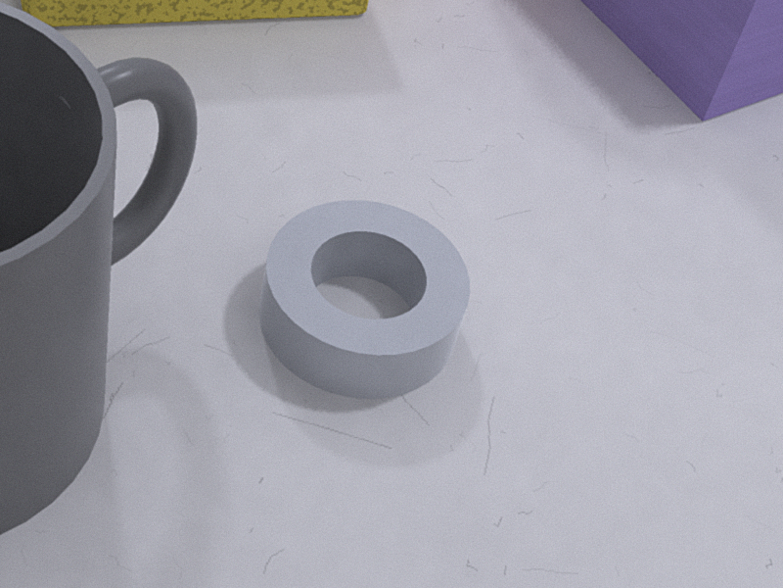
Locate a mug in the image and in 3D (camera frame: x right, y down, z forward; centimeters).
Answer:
(73,249), at (-6.5, -0.9, 30.1)

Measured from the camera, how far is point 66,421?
1.125 ft

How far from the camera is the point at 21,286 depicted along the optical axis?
0.292 m

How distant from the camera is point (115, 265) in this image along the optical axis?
1.359 ft

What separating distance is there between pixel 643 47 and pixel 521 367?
6.03 inches

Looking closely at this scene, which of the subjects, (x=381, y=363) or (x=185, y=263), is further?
(x=185, y=263)

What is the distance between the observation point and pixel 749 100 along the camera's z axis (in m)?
0.508

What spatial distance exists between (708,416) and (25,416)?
0.192 meters

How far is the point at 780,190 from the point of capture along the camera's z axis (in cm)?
48.5

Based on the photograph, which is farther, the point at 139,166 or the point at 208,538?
the point at 139,166

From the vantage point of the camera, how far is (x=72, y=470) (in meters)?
0.362

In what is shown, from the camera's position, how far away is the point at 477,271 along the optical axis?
0.437 meters

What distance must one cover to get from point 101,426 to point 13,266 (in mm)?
99

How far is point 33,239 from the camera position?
29.0 centimetres

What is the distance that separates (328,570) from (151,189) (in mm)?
108

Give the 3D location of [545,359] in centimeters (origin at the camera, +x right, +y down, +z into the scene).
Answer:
(4.4, 1.8, 41.9)

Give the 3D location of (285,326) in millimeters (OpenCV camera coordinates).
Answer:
(-28, 9, 391)

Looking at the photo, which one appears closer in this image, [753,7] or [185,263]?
[185,263]
